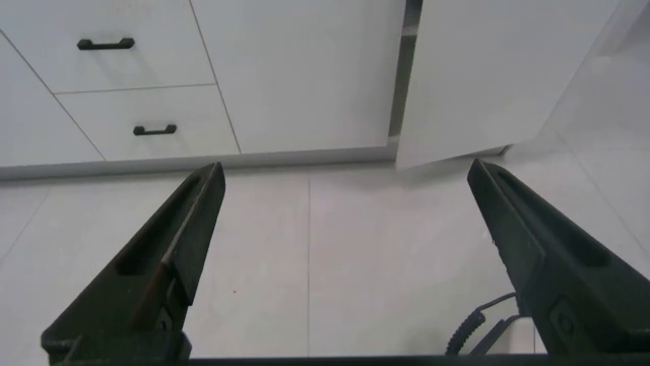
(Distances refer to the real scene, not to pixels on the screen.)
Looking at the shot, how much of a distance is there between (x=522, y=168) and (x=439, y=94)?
0.422m

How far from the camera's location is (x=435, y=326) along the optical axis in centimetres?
68.2

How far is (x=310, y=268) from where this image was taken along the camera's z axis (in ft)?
2.539

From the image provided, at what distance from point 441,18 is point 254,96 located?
413 mm

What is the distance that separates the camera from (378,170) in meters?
0.960

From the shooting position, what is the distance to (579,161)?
99.3cm

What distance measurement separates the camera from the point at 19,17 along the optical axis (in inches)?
23.36

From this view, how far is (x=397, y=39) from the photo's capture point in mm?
655

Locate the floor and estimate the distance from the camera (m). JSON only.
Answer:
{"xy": [325, 265], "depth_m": 0.777}

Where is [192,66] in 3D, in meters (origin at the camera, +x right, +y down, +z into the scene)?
(-0.265, -0.251, 0.676)

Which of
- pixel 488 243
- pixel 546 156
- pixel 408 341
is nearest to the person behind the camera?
pixel 408 341

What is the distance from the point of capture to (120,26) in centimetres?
61.0

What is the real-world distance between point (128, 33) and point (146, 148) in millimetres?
310

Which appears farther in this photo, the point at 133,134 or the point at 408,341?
the point at 133,134

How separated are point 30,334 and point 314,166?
0.755 metres

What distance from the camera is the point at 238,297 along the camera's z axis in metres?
0.733

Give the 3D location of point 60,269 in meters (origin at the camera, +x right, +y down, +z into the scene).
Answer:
(-0.629, 0.194, 0.790)

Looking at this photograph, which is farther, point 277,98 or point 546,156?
point 546,156
